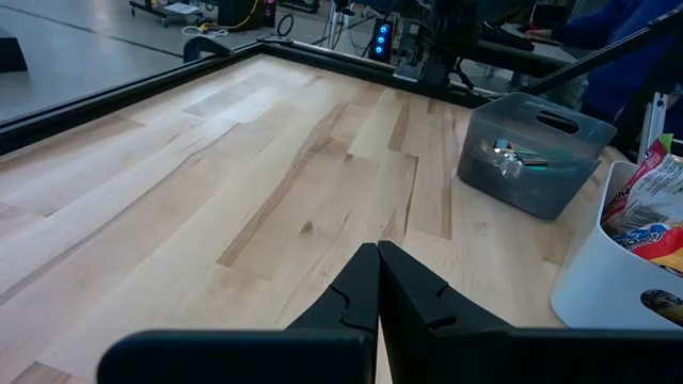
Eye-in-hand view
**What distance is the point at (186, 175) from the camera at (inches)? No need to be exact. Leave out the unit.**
13

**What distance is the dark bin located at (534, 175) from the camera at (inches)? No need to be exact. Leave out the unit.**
14

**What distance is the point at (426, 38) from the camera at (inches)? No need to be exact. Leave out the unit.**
26

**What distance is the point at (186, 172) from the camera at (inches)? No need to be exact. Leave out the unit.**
13

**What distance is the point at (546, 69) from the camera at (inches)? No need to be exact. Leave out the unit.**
40

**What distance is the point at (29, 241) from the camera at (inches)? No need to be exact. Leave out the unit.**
9

